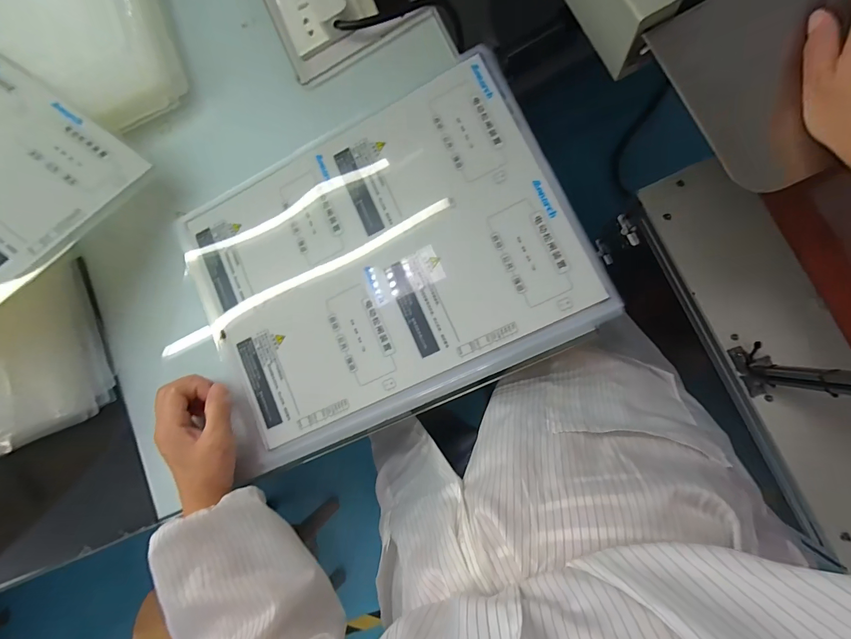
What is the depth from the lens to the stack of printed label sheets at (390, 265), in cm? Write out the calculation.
Opposite edges: (161, 355), (545, 157)
True size across the line of sight ≈ 44.0 cm
Apparent size = √((545 − 161)² + (355 − 157)²) = 432 px
Focal length ≈ 370 px
Depth = focal length × true size ÷ apparent size = 370 × 44.0 ÷ 432 = 37.7 cm
